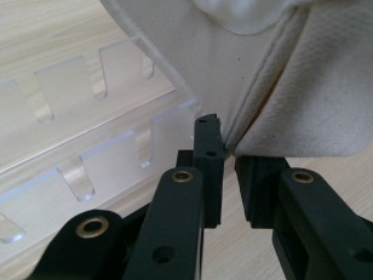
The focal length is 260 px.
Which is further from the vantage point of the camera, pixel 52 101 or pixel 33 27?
pixel 33 27

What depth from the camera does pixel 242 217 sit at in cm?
18.3

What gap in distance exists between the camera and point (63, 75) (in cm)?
16.5

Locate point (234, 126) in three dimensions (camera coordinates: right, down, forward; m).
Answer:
(0.017, -0.005, 0.092)

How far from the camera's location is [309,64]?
63 mm

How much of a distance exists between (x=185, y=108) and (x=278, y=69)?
0.074 metres

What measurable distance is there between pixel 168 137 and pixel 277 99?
0.094 metres

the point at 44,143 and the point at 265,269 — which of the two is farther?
the point at 44,143

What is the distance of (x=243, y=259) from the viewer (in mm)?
169

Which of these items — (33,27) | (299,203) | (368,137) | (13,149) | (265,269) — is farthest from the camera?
(33,27)

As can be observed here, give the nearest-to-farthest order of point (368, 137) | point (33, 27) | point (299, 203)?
point (299, 203) < point (368, 137) < point (33, 27)

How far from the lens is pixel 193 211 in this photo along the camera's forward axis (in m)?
0.064

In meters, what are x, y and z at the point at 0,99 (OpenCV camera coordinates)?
(-0.103, -0.022, 0.155)

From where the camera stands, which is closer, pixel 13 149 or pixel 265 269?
pixel 265 269

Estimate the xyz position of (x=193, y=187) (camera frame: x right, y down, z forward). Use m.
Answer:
(0.002, 0.013, 0.073)

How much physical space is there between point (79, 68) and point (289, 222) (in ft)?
0.491

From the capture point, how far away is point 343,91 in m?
0.069

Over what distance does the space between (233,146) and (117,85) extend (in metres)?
0.128

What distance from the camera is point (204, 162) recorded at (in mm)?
85

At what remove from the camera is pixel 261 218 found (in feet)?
0.288

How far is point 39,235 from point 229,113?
14.3cm

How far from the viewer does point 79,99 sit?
187 millimetres

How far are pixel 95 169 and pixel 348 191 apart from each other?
0.182 metres
